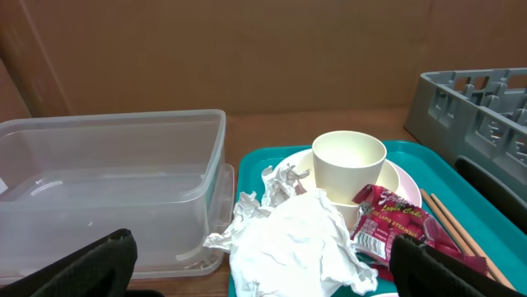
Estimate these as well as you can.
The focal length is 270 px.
**Relative to the gripper in the camera image, which side does the red snack wrapper at (390, 218) leave unoccupied, left or right?
[A] left [B] right**
[A]

**If y counts upward from the bottom of the image, does max(y of the red snack wrapper at (390, 218), y of the white cup at (350, 152)) equal the y of the red snack wrapper at (390, 218)?
[A] no [B] yes**
[A]

**Is the claim 'the red snack wrapper at (390, 218) is not on the right side of the photo' correct?
[A] yes [B] no**
[B]

**If a curtain were drawn across the photo starting from the left edge, would the teal tray at (500, 238) be hidden before the centre is?
[A] no [B] yes**
[A]

